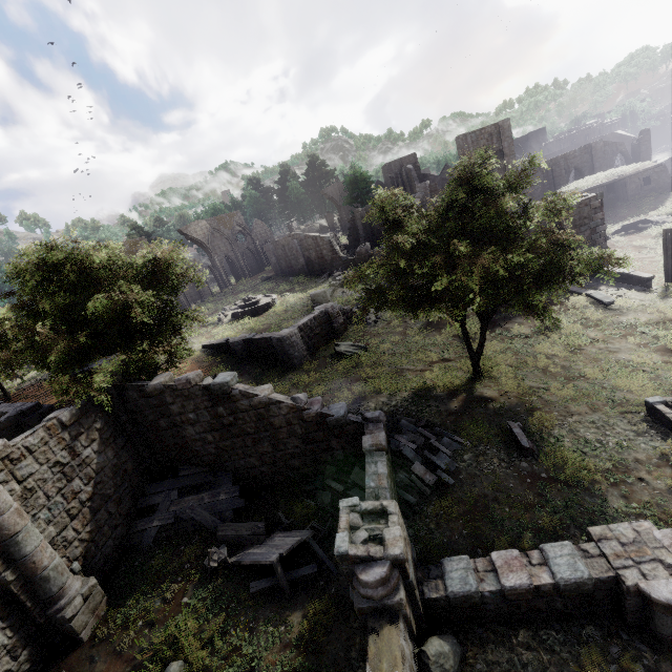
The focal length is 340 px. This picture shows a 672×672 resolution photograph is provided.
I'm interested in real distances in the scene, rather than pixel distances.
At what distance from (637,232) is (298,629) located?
37792 millimetres

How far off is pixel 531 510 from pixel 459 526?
2.15 metres

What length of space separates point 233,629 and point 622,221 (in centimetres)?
4178

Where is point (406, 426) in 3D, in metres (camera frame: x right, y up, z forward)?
(2.90, -3.71, 13.73)

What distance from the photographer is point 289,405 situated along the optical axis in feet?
38.9

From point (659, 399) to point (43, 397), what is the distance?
1389 inches

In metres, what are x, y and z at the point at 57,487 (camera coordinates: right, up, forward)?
(-8.27, -4.50, 9.97)

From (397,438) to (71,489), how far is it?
422 inches

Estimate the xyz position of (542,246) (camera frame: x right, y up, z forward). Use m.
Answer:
(7.11, 3.10, 11.59)

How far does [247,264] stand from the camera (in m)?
51.7

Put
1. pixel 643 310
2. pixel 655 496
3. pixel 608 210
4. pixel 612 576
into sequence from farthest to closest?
pixel 608 210 → pixel 643 310 → pixel 655 496 → pixel 612 576

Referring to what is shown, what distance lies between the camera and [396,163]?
62656 mm

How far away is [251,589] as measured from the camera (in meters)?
9.16

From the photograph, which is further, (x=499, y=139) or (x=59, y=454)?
(x=499, y=139)

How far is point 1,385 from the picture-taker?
81.3ft

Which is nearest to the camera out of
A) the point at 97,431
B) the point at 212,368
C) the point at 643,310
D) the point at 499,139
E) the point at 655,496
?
the point at 655,496

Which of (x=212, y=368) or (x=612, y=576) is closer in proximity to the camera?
(x=612, y=576)

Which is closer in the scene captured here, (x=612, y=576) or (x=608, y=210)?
(x=612, y=576)

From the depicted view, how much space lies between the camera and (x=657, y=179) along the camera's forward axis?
1309 inches

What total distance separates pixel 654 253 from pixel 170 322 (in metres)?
33.9

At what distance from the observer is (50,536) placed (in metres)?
9.20

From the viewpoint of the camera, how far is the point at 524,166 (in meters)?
12.9

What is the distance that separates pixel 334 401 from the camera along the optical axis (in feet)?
57.3
